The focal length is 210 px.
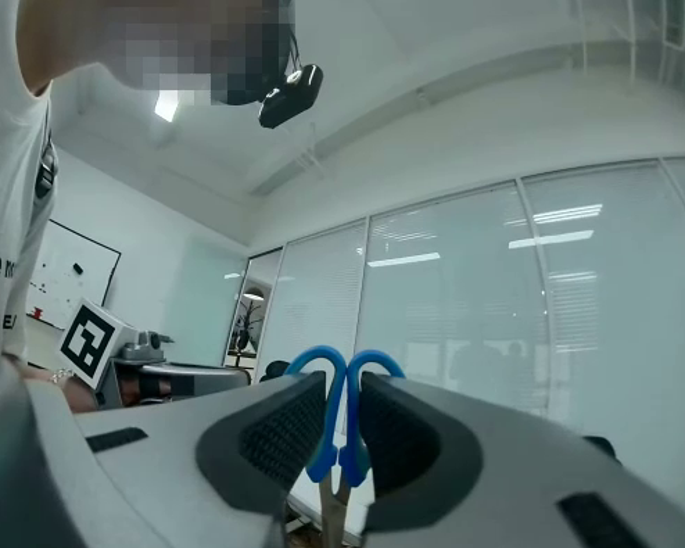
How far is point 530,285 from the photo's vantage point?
2.576 feet

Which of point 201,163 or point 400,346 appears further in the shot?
point 201,163

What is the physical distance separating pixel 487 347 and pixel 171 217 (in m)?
3.086

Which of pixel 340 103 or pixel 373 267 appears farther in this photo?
pixel 340 103

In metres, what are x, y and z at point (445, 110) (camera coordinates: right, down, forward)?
(0.885, -1.403, 1.431)

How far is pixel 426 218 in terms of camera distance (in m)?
1.268

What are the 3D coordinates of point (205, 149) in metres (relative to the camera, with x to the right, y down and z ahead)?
(-1.710, -1.568, 2.141)

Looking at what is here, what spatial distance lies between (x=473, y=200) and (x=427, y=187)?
0.330 meters

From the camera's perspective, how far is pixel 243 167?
246.0cm

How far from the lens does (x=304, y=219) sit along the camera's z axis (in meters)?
2.094

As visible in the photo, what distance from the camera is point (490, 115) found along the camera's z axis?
3.777ft

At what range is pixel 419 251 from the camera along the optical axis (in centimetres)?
122.7

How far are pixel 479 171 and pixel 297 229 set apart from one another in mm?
1667

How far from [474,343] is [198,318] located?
263.2 cm

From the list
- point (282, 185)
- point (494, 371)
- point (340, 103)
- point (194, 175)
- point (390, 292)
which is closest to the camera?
point (494, 371)

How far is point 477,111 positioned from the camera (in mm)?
1230

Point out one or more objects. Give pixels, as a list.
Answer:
- scissors (343, 412)

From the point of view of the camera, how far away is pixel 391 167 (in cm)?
159.0
